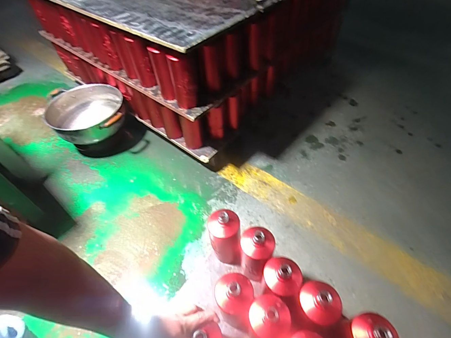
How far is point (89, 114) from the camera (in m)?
1.104
